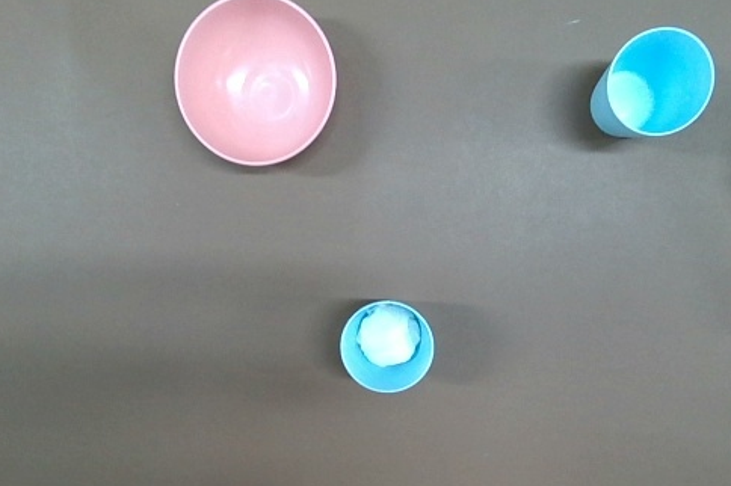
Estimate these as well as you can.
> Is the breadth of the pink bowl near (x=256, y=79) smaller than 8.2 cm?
no
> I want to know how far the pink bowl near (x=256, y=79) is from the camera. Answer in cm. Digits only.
50.6
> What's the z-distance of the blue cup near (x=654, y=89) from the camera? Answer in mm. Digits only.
489
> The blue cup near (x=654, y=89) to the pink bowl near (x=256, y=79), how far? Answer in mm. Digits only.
340
